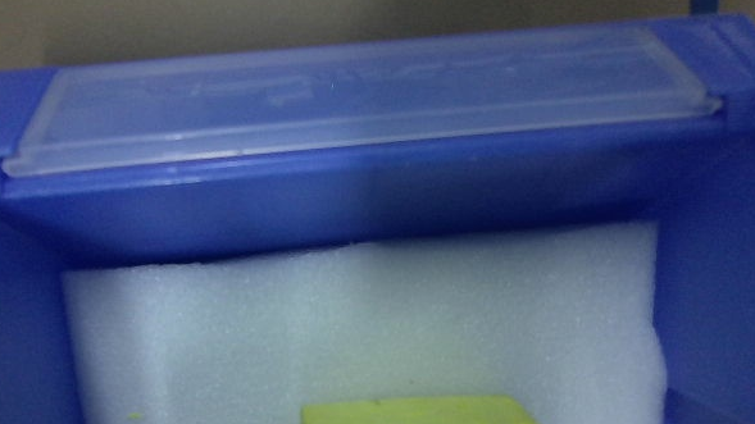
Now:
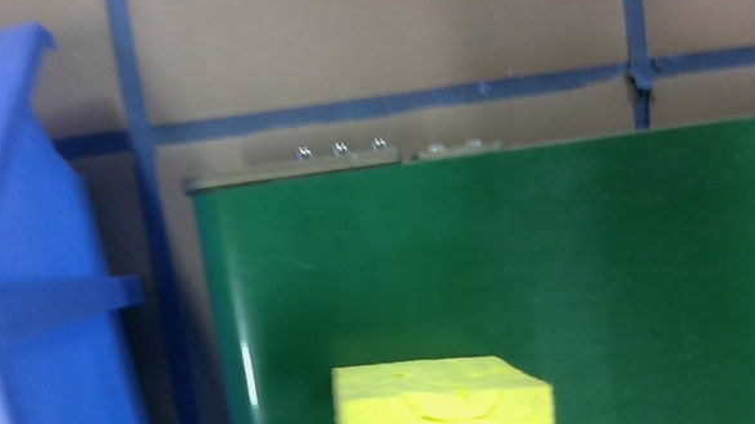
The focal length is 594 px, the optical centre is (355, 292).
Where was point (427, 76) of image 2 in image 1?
out of view
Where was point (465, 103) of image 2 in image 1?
out of view
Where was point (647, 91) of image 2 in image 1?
out of view
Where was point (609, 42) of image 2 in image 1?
out of view
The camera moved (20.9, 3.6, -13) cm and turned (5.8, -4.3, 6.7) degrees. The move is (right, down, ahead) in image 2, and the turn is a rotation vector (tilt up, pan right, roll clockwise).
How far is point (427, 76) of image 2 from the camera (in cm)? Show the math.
Match in image 1: out of view, so can't triangulate
Depth ≈ 32.3 cm
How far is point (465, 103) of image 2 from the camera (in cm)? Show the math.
Match in image 1: out of view, so can't triangulate
Depth ≈ 32.4 cm
